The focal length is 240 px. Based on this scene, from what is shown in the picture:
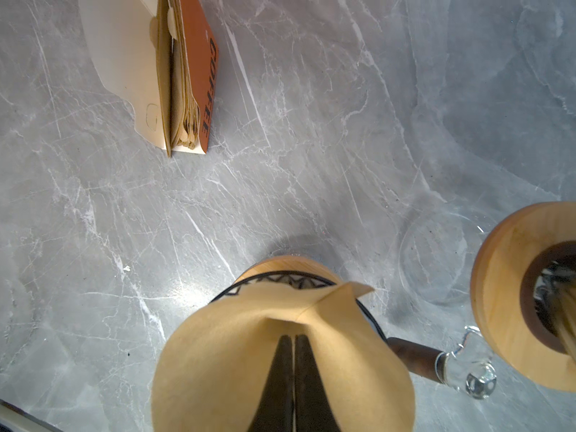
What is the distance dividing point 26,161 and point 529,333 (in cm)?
47.8

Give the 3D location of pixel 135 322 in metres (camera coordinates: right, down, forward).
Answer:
(-0.173, 0.113, 0.285)

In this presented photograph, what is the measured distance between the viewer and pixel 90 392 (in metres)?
0.294

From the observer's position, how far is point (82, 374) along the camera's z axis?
294 millimetres

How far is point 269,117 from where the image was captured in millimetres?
261

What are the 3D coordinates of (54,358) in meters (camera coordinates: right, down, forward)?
(-0.271, 0.155, 0.297)

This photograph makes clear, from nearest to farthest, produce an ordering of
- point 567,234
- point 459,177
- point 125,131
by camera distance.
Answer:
point 567,234, point 459,177, point 125,131

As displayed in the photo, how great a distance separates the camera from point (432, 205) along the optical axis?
25.1 cm

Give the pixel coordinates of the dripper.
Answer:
(288,278)

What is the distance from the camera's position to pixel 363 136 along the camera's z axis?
254mm

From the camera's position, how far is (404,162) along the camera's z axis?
25.1cm

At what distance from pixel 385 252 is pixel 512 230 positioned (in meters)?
0.131

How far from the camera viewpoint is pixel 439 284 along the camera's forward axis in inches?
9.99

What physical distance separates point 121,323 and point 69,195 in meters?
0.149

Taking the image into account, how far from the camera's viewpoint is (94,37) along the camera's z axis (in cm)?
17.2

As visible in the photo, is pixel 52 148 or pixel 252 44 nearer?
pixel 252 44

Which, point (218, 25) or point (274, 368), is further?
point (218, 25)

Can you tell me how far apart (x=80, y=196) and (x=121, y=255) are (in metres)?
0.079

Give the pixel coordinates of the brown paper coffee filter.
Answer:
[222,355]
